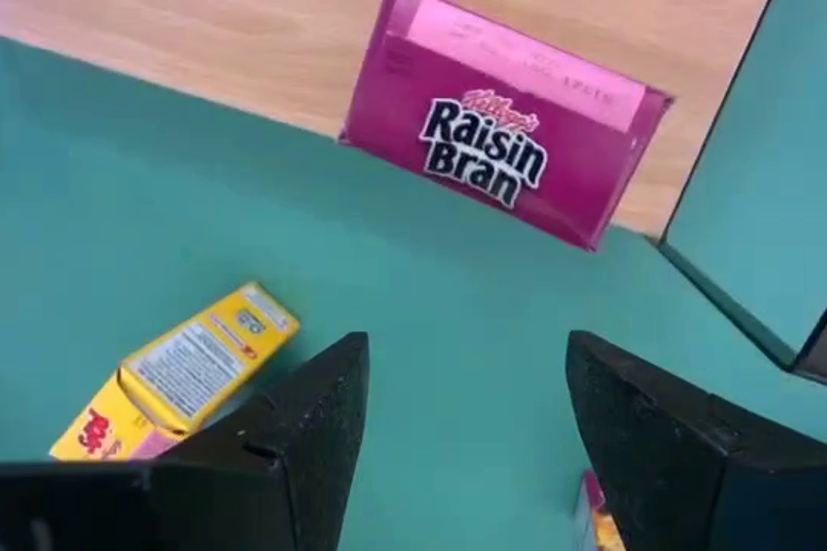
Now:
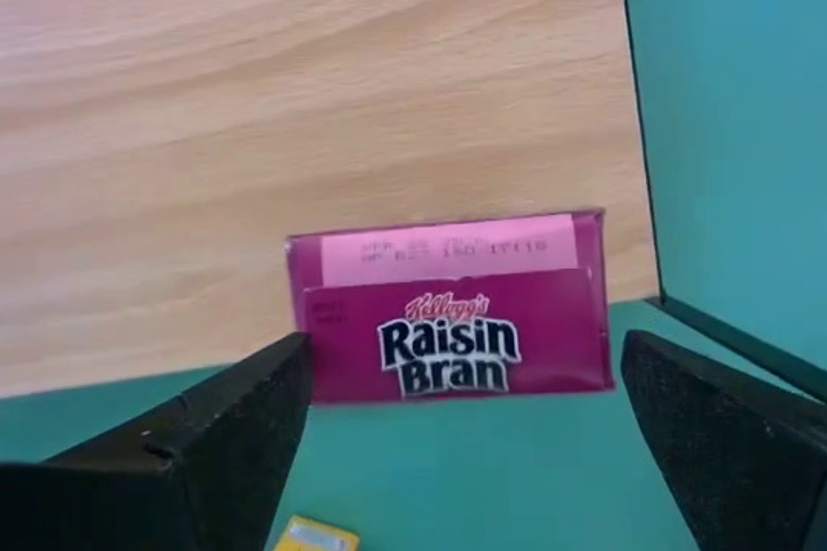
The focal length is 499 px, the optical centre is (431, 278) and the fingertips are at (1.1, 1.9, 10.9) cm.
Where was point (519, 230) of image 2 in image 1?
[595, 78]
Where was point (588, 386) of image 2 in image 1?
[577, 239]
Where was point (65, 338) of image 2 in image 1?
[119, 18]
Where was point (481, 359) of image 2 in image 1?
[504, 170]
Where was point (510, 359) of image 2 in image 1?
[528, 182]
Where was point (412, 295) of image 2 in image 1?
[476, 85]
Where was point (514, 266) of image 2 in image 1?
[575, 104]
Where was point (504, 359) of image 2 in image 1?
[523, 180]
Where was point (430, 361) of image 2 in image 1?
[462, 150]
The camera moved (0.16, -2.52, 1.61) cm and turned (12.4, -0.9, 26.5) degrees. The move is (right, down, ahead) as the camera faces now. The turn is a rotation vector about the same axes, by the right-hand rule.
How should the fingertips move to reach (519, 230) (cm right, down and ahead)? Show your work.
Same point in image 1: (595, 78)
Lens distortion: small
With the camera's turn undone = (595, 78) rotated by (-12.4, 0.9, -26.5) degrees = (515, 142)
Disparity in y = 142 - 230 = -88 px
Pixels from centre = 142 - 278 = -136 px
Depth = (focal length * move down - pixels from centre * move ahead) / disparity = (499 * (-2.52) - (-136) * 1.61) / (-88) = (-1257.48 - (-218.96)) / (-88) = -1038.52 / (-88) = 11.8 cm
Right of the camera = (x - centre x) * depth / focal length = (519 - 431) * 11.8 / 499 = 2.1 cm
Down from the camera = (y - centre y) * depth / focal length = (230 - 278) * 11.8 / 499 = -1.1 cm
Offset = (right, down, depth) - fingertips = (2.1, -1.1, 11.8) - (1.1, 1.9, 10.9) = (1.0, -3.0, 0.9) cm
Is that point where the fingertips would close? no
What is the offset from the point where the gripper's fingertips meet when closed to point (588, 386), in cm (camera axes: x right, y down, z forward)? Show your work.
Same point in image 1: (577, 239)
Lens distortion: small
With the camera's turn undone = (577, 239) rotated by (-12.4, 0.9, -26.5) degrees = (576, 281)
Disparity in y = 281 - 386 = -105 px
Pixels from centre = 281 - 278 = 3 px
Depth = (focal length * move down - pixels from centre * move ahead) / disparity = (499 * (-2.52) - 3 * 1.61) / (-105) = (-1257.48 - 4.83) / (-105) = -1262.31 / (-105) = 12.0 cm
Right of the camera = (x - centre x) * depth / focal length = (588 - 431) * 12.0 / 499 = 3.8 cm
Down from the camera = (y - centre y) * depth / focal length = (386 - 278) * 12.0 / 499 = 2.6 cm
Offset = (right, down, depth) - fingertips = (3.8, 2.6, 12.0) - (1.1, 1.9, 10.9) = (2.7, 0.7, 1.1) cm
Is that point where the fingertips would close? maybe
